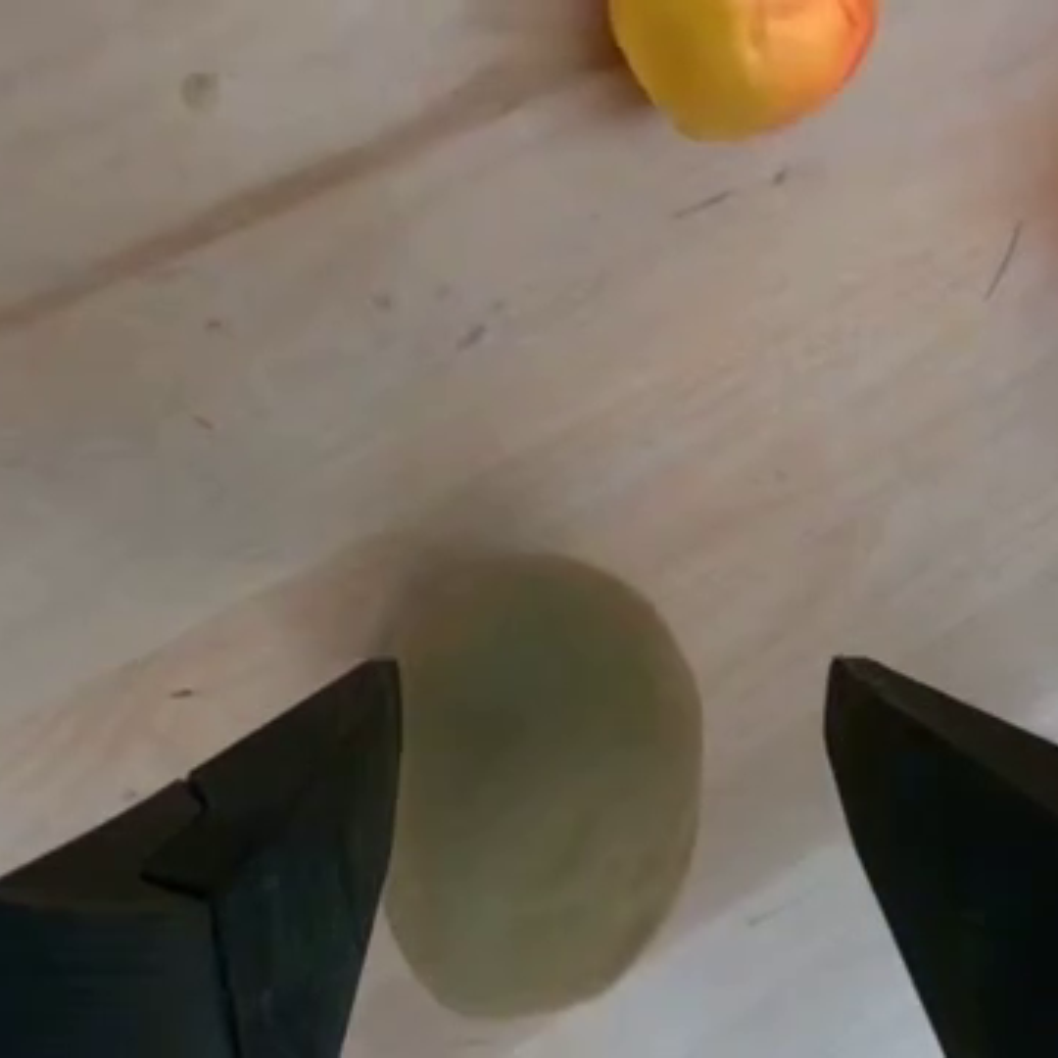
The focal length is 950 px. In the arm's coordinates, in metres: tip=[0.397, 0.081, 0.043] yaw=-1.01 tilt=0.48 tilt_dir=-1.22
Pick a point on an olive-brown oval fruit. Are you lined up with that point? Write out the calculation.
Olive-brown oval fruit: pixel (545, 777)
Where the gripper would land: (455, 540)
Offset right in the picture: about 0.000 m
Offset up in the picture: about -0.025 m
Picture right, in the arm's axes = (cos(yaw), sin(yaw)) = (cos(-1.01), sin(-1.01)) = (0.532, -0.847)
Picture up, in the arm's axes = (-sin(yaw), cos(yaw)) = (0.847, 0.532)
Move = offset right * picture right + offset up * picture up = 0.000 * (0.532, -0.847) + (-0.025) * (0.847, 0.532) = (-0.021, -0.013) m
New position = tip + move = (0.397, 0.081) + (-0.021, -0.013) = (0.376, 0.068) m
Length of the move = sqrt((-0.021)^2 + (-0.013)^2) = 0.025 m
Lined up (within 0.02 m)? 0.025 >= 0.02, so no
